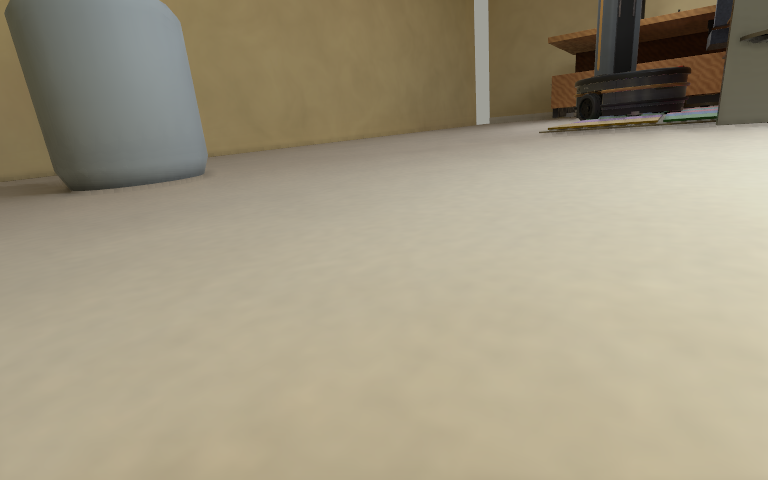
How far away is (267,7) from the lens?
9.078 feet

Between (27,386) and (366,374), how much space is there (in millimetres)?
130

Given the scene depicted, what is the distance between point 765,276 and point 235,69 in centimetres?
293.1

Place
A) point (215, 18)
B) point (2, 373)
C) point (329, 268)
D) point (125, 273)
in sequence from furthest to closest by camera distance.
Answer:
point (215, 18) > point (125, 273) > point (329, 268) > point (2, 373)

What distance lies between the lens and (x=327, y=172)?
2.799ft

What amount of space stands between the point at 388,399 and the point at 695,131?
50.97 inches

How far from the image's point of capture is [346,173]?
0.798 m

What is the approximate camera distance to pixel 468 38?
5.425 meters

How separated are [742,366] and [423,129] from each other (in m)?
4.748

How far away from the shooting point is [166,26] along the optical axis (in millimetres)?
951

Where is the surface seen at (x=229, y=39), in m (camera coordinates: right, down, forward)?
(-1.010, -1.311, 2.556)

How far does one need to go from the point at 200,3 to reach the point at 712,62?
3.796 metres

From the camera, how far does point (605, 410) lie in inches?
4.38

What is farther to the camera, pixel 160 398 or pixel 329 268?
pixel 329 268

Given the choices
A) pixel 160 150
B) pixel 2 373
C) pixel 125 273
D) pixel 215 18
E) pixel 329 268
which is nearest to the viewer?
pixel 2 373

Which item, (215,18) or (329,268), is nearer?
(329,268)

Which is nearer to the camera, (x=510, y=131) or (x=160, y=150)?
(x=160, y=150)

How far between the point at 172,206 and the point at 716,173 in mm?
696

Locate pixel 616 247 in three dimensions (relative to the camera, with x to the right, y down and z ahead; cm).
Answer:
(14.2, 0.5, 23.9)

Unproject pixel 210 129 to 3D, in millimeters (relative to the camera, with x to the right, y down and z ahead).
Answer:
(-1112, -708, 2506)

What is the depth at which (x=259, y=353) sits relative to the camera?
0.157 m

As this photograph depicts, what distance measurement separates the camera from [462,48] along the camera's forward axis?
5.303 meters

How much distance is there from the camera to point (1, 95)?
1.714 m
